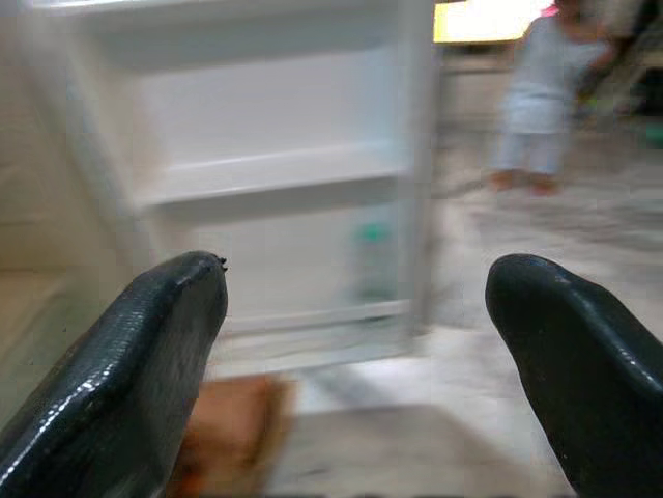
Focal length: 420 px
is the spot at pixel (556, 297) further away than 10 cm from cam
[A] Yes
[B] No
[B] No

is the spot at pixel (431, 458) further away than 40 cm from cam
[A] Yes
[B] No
[A] Yes

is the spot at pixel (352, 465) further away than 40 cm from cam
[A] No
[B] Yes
[B] Yes

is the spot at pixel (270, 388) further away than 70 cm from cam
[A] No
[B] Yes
[B] Yes

